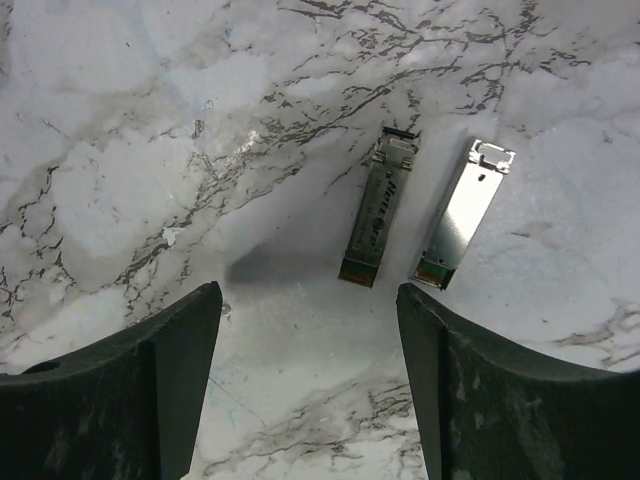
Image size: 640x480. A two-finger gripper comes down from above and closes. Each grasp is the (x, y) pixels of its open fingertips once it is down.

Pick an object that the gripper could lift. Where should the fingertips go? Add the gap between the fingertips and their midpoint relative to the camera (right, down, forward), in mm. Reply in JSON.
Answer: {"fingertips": [[408, 199], [503, 235]], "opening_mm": 37, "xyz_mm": [48, -9, 140]}

